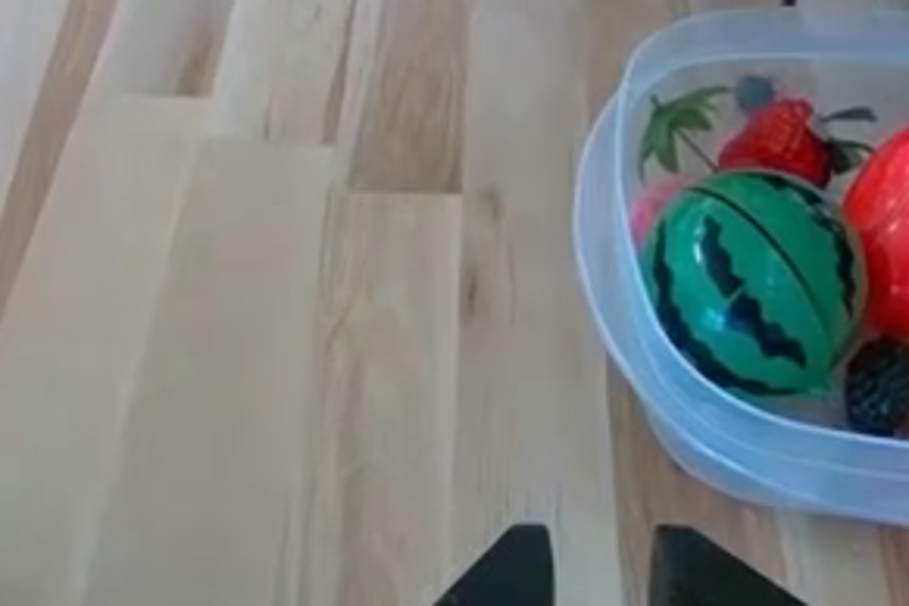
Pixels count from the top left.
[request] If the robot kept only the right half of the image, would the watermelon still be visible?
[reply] Yes.
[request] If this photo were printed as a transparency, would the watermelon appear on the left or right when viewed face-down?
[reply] Left.
